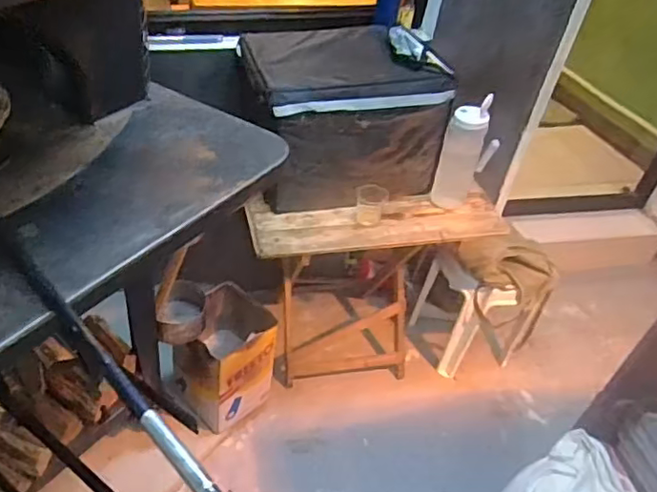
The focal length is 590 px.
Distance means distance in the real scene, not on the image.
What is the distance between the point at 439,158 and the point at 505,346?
2.746ft

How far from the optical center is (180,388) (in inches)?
66.22

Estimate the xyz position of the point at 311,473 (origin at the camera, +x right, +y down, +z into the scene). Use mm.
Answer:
(-56, 675, 1720)

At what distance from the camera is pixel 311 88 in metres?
1.415

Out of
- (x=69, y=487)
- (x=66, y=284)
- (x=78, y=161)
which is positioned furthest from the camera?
(x=69, y=487)

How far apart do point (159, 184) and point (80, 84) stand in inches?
9.20

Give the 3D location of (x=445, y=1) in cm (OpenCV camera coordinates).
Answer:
(33.5, -72.9, 189.2)

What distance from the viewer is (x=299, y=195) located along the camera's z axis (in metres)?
1.591

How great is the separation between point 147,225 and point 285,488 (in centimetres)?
118.5

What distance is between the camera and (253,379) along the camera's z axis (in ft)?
5.562

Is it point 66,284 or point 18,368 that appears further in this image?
point 18,368

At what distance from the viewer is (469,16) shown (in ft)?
6.260

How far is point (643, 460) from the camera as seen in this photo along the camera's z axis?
1307mm

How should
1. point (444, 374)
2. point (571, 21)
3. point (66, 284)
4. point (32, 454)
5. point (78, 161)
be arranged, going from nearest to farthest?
point (66, 284), point (78, 161), point (32, 454), point (571, 21), point (444, 374)

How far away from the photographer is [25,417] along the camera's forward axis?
50.80 inches

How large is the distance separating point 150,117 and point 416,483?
134.9 cm

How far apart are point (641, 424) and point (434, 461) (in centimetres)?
69.4

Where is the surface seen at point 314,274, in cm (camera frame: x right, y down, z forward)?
(-6.2, 10.5, 216.9)

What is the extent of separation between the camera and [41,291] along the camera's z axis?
0.626 m

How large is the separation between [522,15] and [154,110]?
52.56 inches

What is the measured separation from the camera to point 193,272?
1.870 meters

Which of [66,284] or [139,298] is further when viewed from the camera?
[139,298]

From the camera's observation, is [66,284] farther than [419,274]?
No
